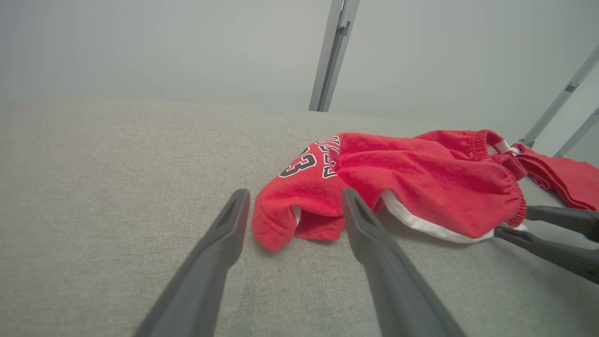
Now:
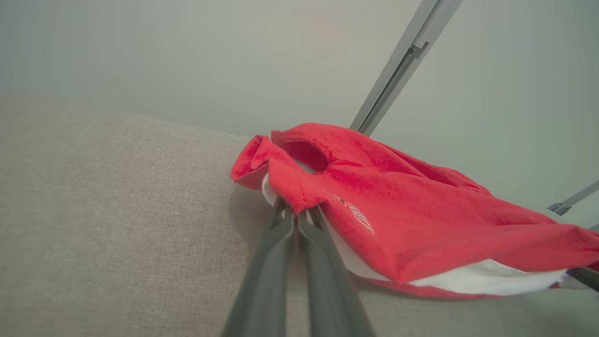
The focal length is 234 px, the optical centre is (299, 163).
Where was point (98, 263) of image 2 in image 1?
[135, 139]
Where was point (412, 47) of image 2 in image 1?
[339, 26]
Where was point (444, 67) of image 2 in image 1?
[372, 40]
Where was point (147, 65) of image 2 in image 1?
[142, 83]
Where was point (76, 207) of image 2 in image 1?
[117, 124]
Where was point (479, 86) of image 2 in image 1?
[406, 49]
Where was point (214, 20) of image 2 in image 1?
[187, 38]
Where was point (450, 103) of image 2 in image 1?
[388, 68]
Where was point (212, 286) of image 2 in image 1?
[200, 145]
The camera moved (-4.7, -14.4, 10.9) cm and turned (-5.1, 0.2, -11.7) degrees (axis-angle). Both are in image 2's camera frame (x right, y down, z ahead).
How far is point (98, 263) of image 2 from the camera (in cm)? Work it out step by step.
Match in image 1: (135, 139)
Lens distortion: too large to triangulate
Depth by eye ≈ 13.4 cm
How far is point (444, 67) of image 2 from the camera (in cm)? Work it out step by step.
Match in image 1: (372, 40)
Lens distortion: small
Without the rotation = (372, 40) rotated by (5.1, -0.2, 11.7) degrees = (401, 31)
Disparity in x = 401 − 444 = -43 px
Pixels from centre = 401 − 299 = 102 px
Depth = (focal length × move right − pixels from centre × move ahead) / disparity = (234 × (-4.7) − 102 × 10.9) / (-43) = (-1099.8 − 1111.8) / (-43) = -2211.6 / (-43) = 51.4 cm
